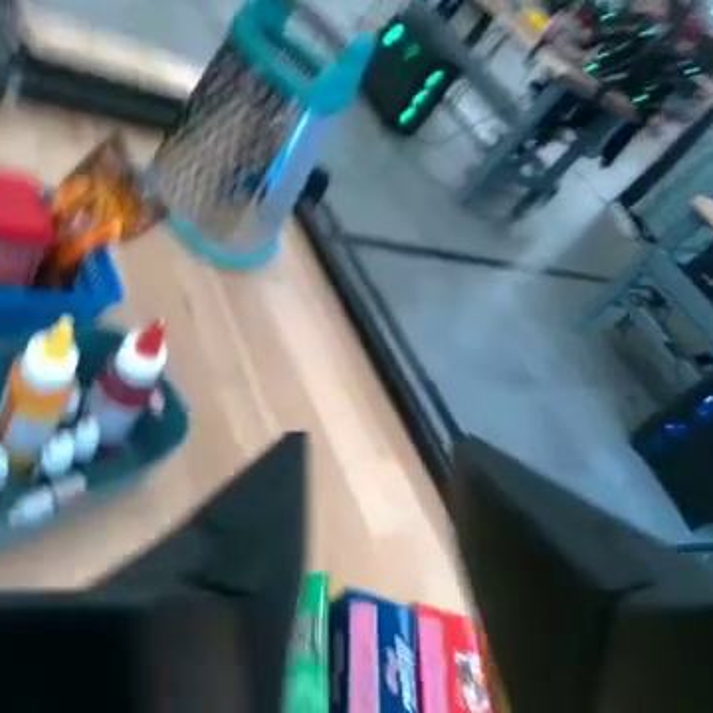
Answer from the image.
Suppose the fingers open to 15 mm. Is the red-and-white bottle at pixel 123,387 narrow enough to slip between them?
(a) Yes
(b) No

(b)

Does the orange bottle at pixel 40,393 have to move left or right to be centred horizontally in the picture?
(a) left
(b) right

(b)

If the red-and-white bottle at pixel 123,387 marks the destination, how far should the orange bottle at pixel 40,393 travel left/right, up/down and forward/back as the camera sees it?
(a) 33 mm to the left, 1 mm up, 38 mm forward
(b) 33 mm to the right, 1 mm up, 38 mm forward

(b)

